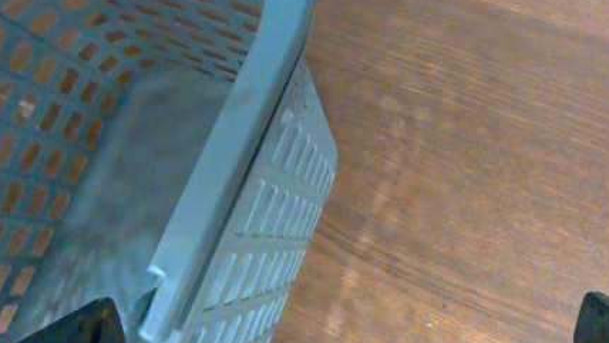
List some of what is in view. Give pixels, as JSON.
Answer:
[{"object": "grey mesh basket", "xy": [110, 114]}]

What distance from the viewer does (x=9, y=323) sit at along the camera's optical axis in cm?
44.7

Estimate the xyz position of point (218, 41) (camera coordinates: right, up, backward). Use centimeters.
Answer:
(-6.1, 9.3, -33.7)

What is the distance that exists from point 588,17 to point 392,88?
192 mm

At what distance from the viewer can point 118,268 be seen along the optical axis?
17.50 inches

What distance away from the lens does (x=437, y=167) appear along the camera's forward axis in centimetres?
40.8

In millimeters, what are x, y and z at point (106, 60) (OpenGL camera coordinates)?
(-177, 100, -431)

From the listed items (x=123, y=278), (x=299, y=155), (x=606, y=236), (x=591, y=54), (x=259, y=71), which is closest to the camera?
(x=259, y=71)

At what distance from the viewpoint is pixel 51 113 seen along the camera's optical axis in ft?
1.340

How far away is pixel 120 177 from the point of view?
458 mm

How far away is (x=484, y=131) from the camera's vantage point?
0.402m

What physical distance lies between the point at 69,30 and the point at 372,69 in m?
0.262

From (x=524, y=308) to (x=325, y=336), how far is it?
0.560 ft

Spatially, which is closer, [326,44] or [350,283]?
[350,283]

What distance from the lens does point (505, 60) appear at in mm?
409

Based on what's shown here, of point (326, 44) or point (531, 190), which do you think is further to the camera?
point (326, 44)

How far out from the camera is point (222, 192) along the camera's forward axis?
0.146 m

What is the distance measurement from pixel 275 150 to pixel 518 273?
258 millimetres
